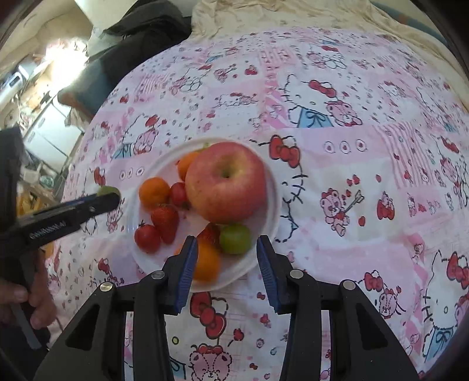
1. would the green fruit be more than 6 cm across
no
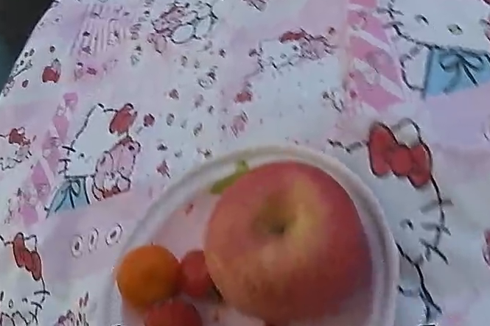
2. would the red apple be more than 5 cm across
yes
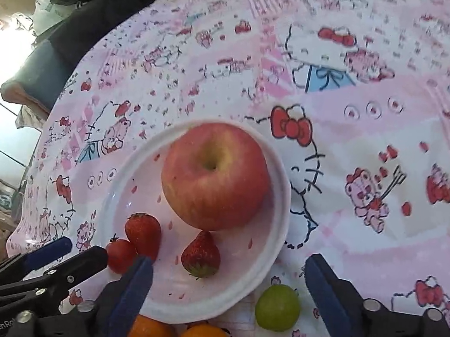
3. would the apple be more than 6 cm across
yes
